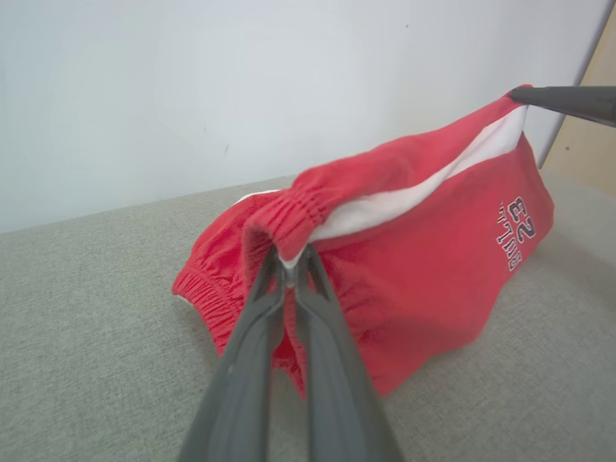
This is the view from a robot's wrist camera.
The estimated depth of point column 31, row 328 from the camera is 0.18 m.
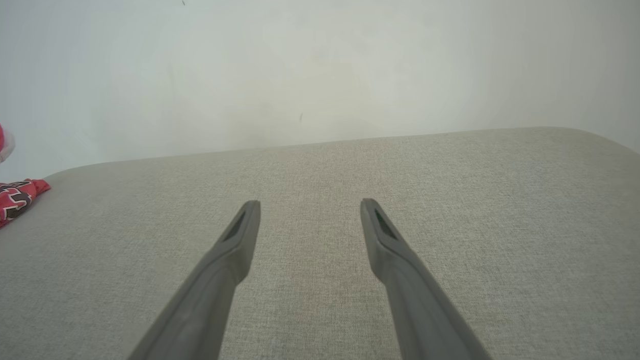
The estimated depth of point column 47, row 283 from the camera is 0.21 m.
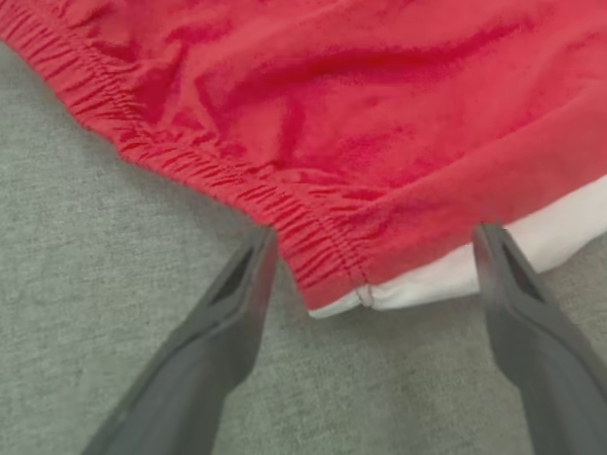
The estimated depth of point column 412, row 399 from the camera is 0.13 m.
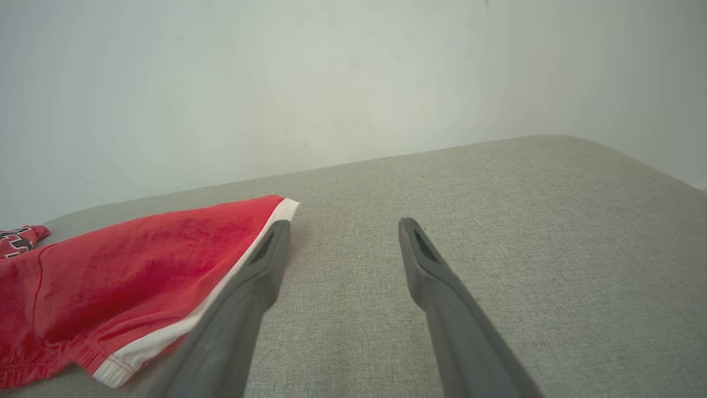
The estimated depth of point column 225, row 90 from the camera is 0.54 m.
